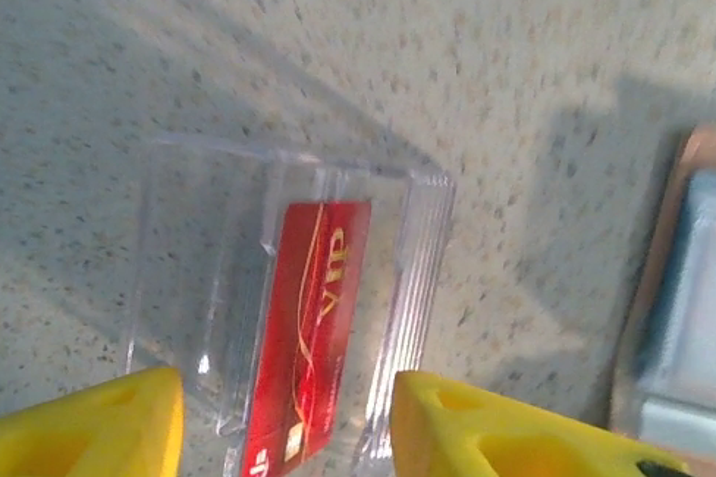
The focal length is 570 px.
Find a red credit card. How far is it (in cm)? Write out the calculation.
Location: (324, 235)
Edges: (280, 475), (329, 202)
Span in pixels = sqrt((329 - 280)^2 + (475 - 202)^2) = 277 px
True span ≈ 8.4 cm
Depth = focal length * true span / span in pixels = 570 * 8.4 / 277 = 17.3 cm
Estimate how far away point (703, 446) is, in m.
0.175
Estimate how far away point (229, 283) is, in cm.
20.6
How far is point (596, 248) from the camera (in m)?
0.186
